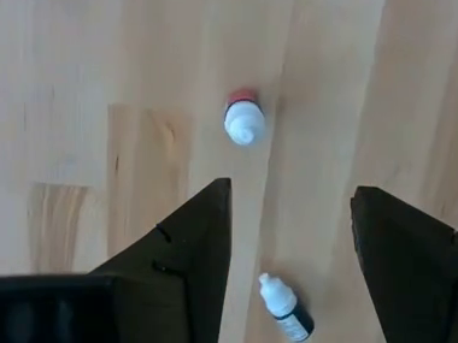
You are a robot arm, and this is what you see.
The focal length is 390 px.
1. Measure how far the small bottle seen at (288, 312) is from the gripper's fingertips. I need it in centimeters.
14.8 cm
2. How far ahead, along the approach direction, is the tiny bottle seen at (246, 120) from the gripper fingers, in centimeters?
6.3 cm
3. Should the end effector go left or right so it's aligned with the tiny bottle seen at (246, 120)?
left
